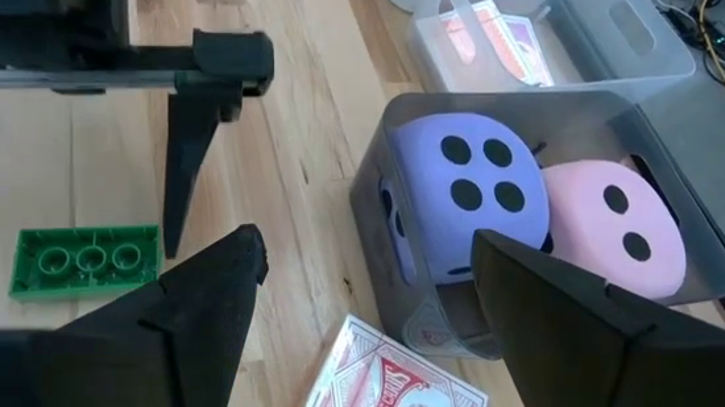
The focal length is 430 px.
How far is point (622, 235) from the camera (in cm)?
22.8
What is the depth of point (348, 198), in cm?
29.0
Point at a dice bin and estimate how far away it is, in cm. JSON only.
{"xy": [643, 131], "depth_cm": 29.0}
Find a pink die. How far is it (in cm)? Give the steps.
Location: (624, 229)
Endpoints: (548, 191), (686, 255)
Apparent size = sqrt((686 - 548)**2 + (255 - 191)**2) = 152 px
True size ~ 8.2 cm
Depth = focal length * true size / apparent size = 430 * 8.2 / 152 = 23.2 cm
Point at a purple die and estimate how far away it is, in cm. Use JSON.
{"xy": [465, 202], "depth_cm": 21.0}
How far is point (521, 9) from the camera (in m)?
0.42
